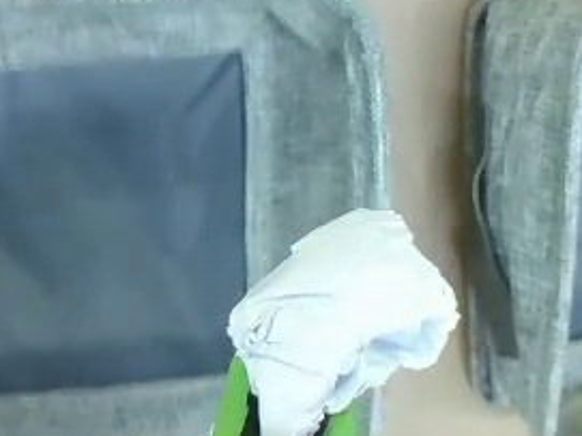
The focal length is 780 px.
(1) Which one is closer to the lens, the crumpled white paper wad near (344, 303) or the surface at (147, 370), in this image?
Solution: The crumpled white paper wad near (344, 303)
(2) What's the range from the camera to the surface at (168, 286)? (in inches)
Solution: Around 14 in
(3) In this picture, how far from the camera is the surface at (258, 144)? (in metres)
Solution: Around 0.33 m
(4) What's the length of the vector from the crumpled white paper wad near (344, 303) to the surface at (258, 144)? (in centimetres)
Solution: Around 21 cm
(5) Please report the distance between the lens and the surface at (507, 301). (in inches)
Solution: Around 14 in
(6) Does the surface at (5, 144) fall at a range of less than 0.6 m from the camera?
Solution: Yes
